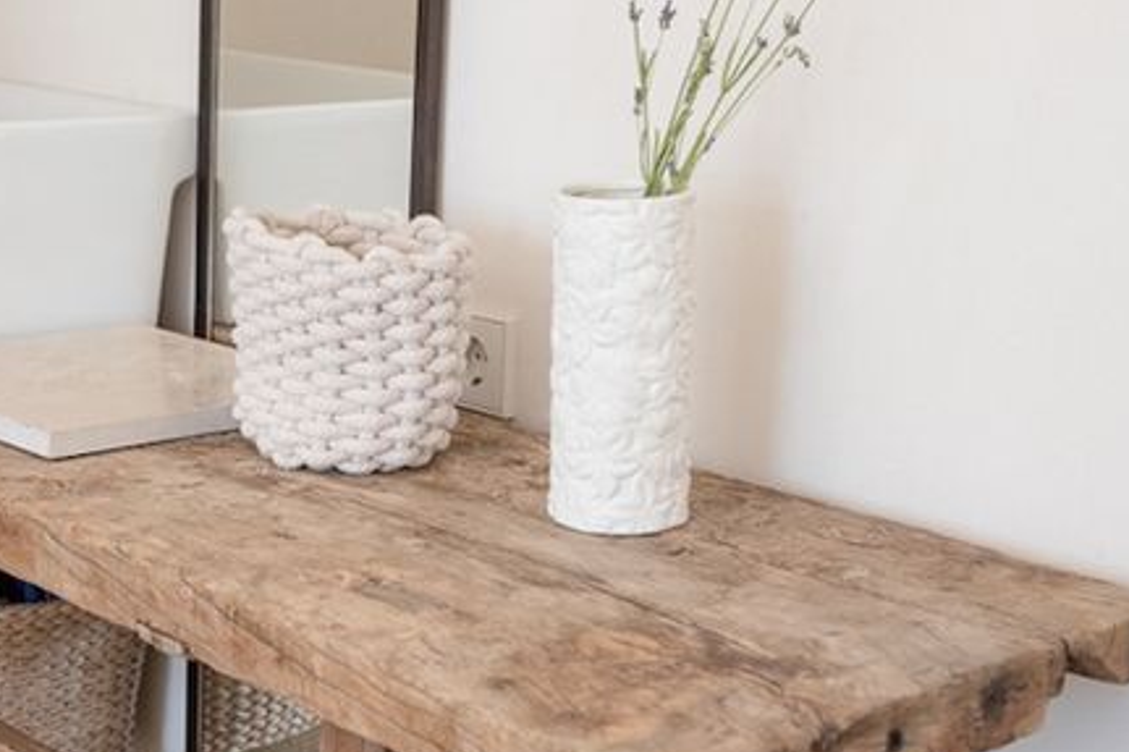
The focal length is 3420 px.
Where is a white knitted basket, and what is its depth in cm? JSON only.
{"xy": [347, 336], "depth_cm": 238.2}
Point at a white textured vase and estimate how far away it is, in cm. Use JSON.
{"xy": [622, 362], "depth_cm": 226.9}
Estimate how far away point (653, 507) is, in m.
2.294
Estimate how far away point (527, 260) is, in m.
2.578
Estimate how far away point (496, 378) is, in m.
2.590
